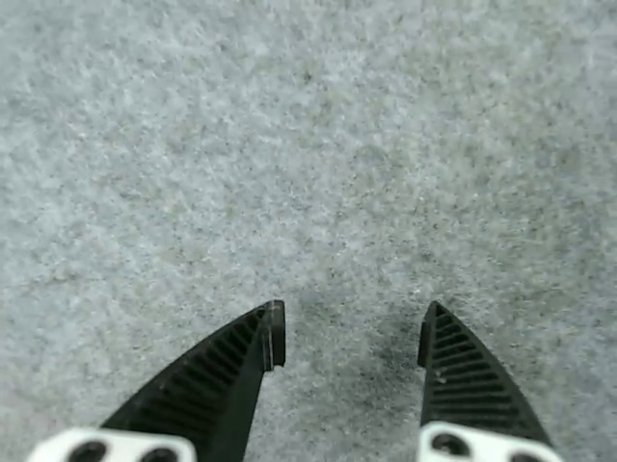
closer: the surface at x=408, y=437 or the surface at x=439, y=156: the surface at x=439, y=156
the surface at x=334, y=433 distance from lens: 139 mm
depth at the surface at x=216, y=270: 129 mm
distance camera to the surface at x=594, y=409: 131 mm
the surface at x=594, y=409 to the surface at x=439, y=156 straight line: 91 mm
